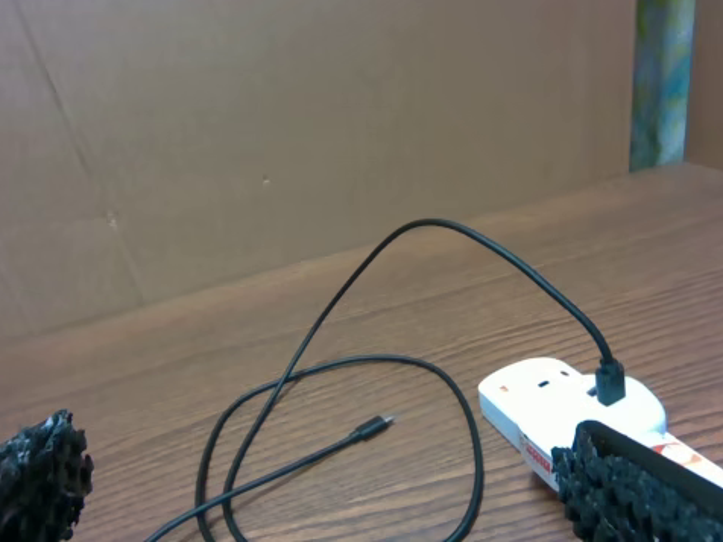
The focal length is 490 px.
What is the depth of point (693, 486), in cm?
6.7
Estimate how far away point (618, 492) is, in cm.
8.0
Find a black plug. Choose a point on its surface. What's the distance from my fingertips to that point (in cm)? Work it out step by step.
Where the fingertips would meet: pixel (331, 447), depth ≈ 9.5 cm
Black plug: pixel (608, 375), depth ≈ 25.7 cm
Ahead = object depth - fingertip depth = 25.7 - 9.5 = 16.2 cm
Right of the fingertips ≈ 14.5 cm
Down from the fingertips ≈ 2.2 cm
Distance = √(ahead² + right² + down²) = √(16.2² + 14.5² + 2.2²) = 21.9 cm
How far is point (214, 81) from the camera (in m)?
0.544
